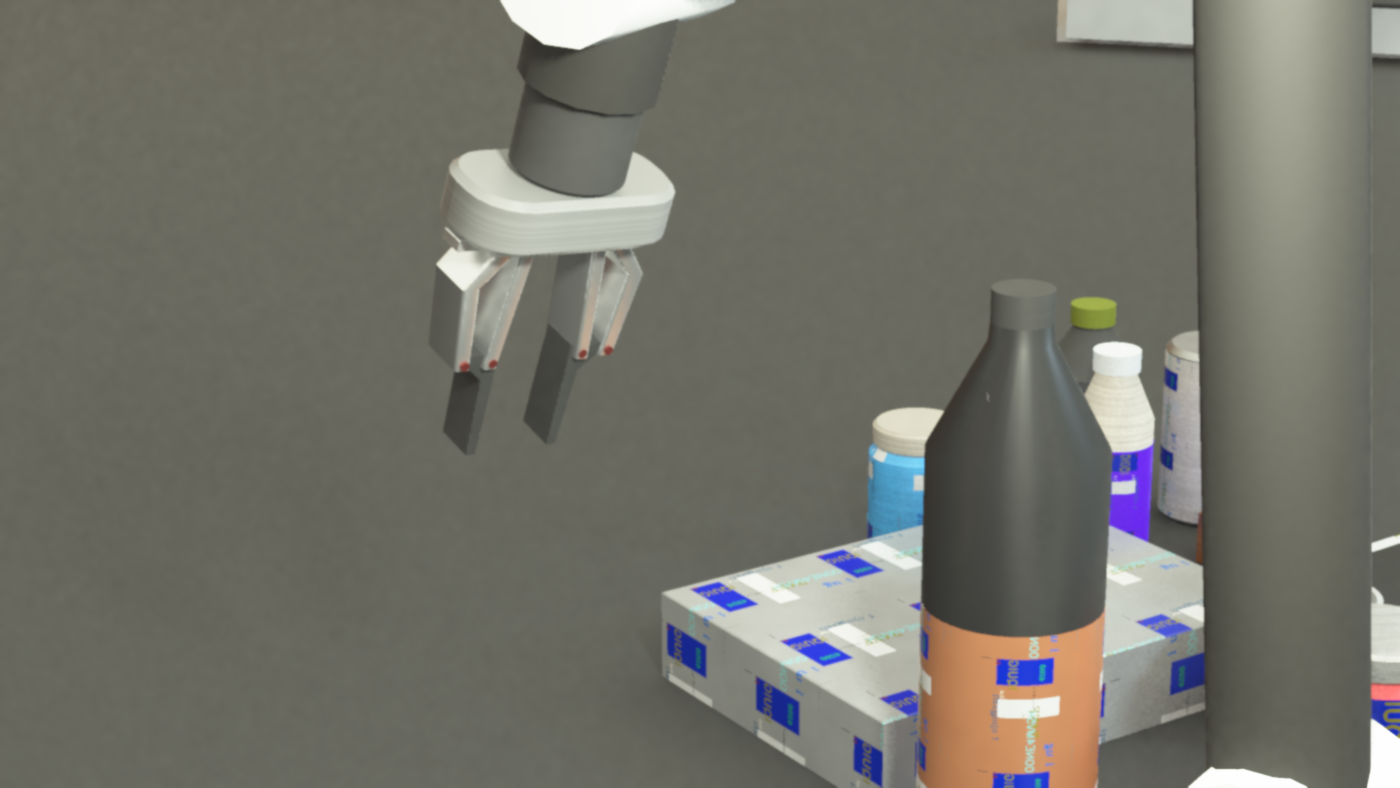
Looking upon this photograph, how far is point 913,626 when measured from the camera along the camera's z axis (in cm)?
150.1

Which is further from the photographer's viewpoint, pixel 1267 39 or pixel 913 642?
pixel 913 642

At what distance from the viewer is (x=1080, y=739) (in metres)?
1.265

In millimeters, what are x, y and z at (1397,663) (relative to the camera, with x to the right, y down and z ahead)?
(323, 125, 1233)

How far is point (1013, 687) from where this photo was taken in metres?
1.244

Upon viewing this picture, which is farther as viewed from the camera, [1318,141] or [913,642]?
[913,642]

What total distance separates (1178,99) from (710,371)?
45.40 inches

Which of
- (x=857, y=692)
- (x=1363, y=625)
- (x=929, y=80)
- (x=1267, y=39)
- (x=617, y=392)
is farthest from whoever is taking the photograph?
(x=929, y=80)

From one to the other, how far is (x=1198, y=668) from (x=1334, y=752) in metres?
0.476

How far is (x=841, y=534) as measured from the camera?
178.4 cm

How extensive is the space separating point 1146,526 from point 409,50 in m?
1.876

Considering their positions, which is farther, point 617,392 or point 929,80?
point 929,80

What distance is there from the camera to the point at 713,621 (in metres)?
1.509

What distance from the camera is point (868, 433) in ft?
6.490

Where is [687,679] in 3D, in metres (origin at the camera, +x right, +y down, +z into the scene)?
(-0.007, 0.165, 1.543)

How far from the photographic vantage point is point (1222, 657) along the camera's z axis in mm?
1040

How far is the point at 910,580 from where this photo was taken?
61.63 inches

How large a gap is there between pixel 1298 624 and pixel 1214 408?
0.291ft

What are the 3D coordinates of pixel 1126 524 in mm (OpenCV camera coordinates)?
(271, 83, 1692)

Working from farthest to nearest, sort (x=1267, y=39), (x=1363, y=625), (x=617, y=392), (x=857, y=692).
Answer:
(x=617, y=392)
(x=857, y=692)
(x=1363, y=625)
(x=1267, y=39)

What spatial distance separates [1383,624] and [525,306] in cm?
114.8

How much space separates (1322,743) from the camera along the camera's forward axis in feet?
3.385

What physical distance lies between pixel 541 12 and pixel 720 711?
52.7 centimetres
